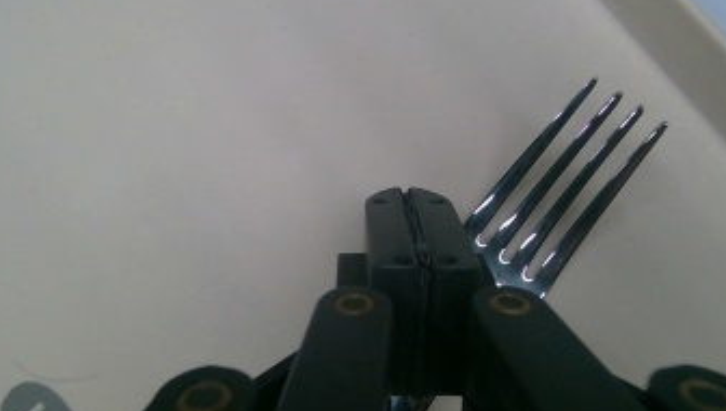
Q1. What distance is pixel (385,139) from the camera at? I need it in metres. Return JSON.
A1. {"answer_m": 0.124}

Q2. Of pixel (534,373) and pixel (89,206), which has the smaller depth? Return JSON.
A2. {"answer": "pixel (534,373)"}

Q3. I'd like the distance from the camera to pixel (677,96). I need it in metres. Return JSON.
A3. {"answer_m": 0.121}

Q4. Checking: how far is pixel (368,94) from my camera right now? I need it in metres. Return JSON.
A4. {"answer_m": 0.127}

